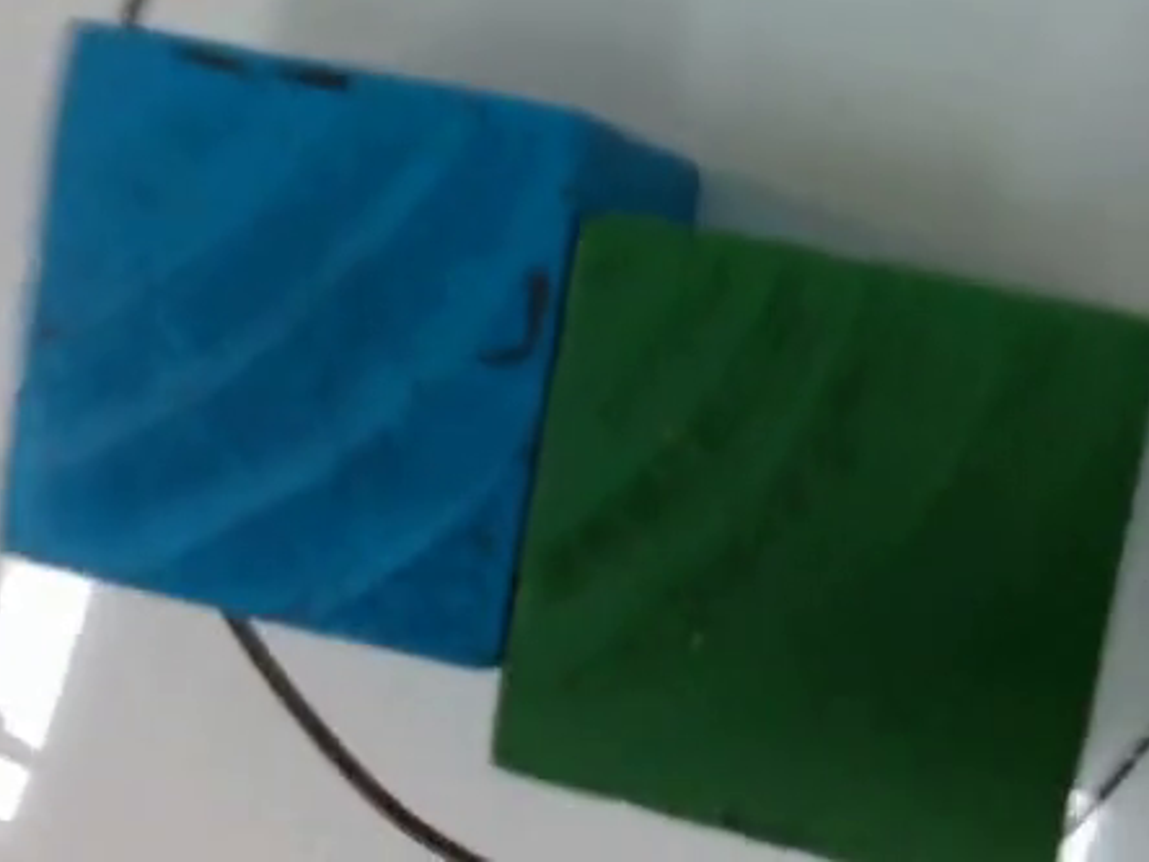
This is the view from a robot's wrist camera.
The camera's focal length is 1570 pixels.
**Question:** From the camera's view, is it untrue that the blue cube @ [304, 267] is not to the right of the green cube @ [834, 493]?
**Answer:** No.

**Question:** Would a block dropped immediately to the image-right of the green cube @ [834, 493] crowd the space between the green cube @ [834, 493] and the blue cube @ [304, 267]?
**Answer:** No.

